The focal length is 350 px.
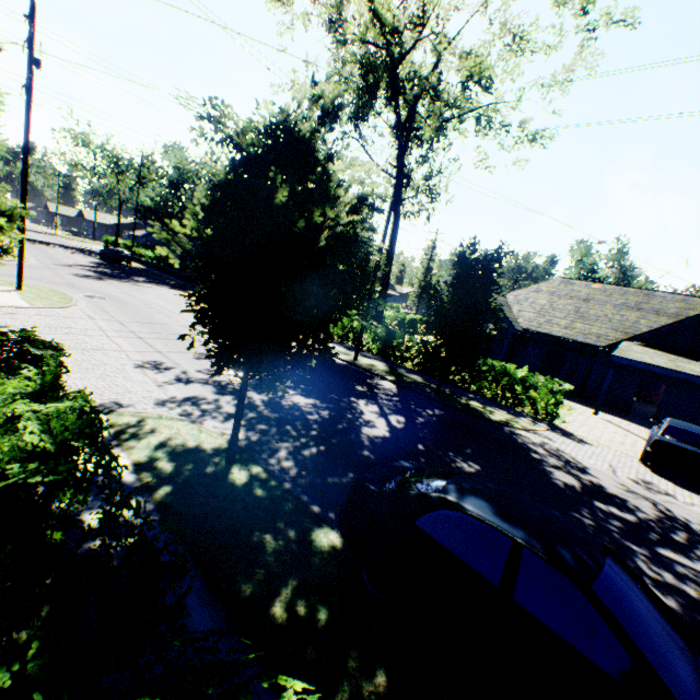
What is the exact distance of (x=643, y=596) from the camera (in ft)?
11.8

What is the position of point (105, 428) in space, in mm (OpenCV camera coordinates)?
(-2619, 838, 3750)

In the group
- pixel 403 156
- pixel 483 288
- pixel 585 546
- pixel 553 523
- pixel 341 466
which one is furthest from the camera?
pixel 403 156

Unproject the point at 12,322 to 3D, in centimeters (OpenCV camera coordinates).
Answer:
(-1131, -93, 1173)

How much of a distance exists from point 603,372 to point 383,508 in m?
22.8

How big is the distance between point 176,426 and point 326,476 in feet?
10.9

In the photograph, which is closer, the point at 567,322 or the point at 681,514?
the point at 681,514

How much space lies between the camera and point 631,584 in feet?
11.9

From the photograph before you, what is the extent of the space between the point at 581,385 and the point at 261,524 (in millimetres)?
23362

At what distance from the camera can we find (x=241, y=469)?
6.37 m

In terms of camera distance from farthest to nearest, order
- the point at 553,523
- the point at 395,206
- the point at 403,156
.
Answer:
the point at 395,206
the point at 403,156
the point at 553,523

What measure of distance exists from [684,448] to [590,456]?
8.55 feet

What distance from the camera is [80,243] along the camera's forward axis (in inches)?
2349

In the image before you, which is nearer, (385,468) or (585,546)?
(585,546)

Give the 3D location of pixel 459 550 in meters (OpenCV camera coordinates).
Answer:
(1.19, 2.18, 3.80)

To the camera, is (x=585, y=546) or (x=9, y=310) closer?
(x=585, y=546)

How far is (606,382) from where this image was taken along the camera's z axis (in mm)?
17938

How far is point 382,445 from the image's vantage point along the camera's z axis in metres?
8.91

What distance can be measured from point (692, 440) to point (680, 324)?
1111cm

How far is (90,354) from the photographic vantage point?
10305 millimetres

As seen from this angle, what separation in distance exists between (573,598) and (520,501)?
1221mm

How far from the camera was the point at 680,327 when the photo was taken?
19.2 meters

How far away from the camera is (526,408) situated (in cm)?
1631
